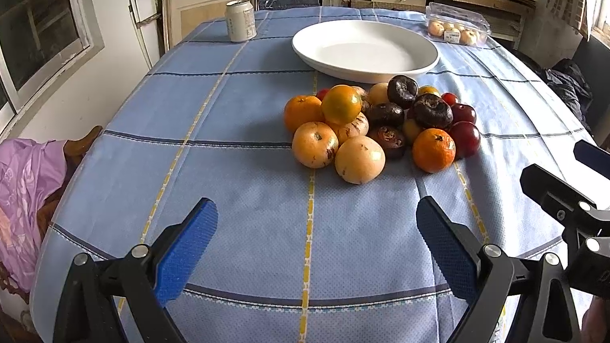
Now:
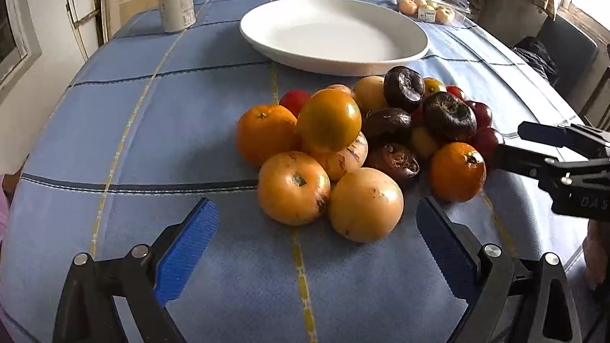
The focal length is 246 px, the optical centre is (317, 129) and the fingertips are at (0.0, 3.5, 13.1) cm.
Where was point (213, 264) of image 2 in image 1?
[255, 188]
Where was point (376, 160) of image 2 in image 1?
[373, 135]
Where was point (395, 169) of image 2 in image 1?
[384, 141]
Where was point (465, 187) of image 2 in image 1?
[434, 158]
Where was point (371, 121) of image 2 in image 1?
[372, 110]
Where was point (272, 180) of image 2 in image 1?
[301, 135]
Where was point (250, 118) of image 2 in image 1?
[293, 102]
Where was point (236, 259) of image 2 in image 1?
[271, 186]
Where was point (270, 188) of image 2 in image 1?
[300, 140]
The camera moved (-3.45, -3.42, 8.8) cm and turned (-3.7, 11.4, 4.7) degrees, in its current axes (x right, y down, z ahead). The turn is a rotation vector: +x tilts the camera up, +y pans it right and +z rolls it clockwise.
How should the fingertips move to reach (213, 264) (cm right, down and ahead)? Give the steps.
Same point in image 1: (255, 188)
Lens distortion: too large to triangulate
Estimated depth ~ 12.4 cm
Right of the camera ~ -6.4 cm
Down from the camera ~ 8.2 cm
Offset = (right, down, depth) - fingertips = (-6.4, 8.2, 12.4) - (0.0, 3.5, 13.1) = (-6.4, 4.7, -0.7) cm
Between the fingers? no
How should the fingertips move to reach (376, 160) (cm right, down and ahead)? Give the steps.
Same point in image 1: (373, 135)
Lens distortion: small
Without the rotation = (373, 135) rotated by (3.7, -11.4, -4.7) degrees = (323, 117)
Disparity in x = 323 - 376 = -53 px
Pixels from centre = 323 - 317 = 6 px
Depth = (focal length * move right - pixels from centre * move ahead) / disparity = (246 * (-3.45) - 6 * 8.8) / (-53) = (-848.7 - 52.8) / (-53) = -901.5 / (-53) = 17.0 cm
Right of the camera = (x - centre x) * depth / focal length = (376 - 317) * 17.0 / 246 = 4.1 cm
Down from the camera = (y - centre y) * depth / focal length = (160 - 129) * 17.0 / 246 = 2.1 cm
Offset = (right, down, depth) - fingertips = (4.1, 2.1, 17.0) - (0.0, 3.5, 13.1) = (4.1, -1.4, 3.9) cm
Between the fingers? no
